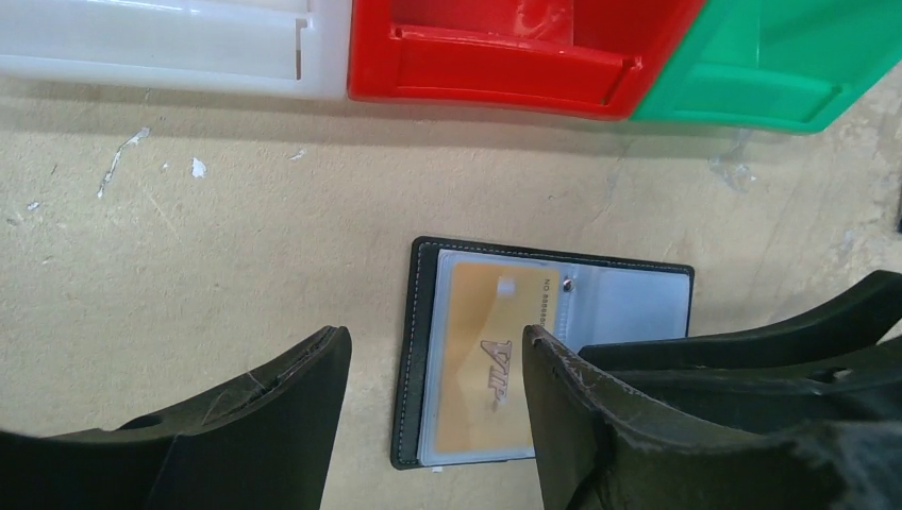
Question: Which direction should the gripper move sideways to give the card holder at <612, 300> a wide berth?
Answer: left

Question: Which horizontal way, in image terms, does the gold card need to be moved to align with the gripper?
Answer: left

